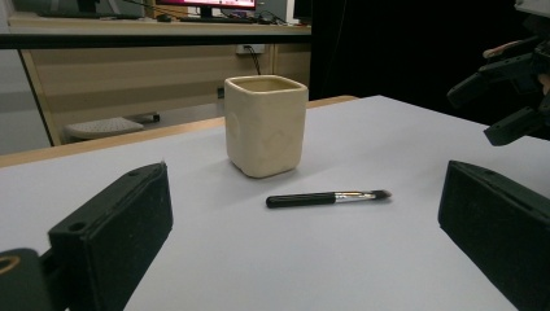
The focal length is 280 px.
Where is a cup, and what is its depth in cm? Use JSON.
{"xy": [266, 99], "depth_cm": 29.7}
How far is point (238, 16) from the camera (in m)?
1.955
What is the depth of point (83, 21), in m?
1.178
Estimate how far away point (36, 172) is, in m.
0.338
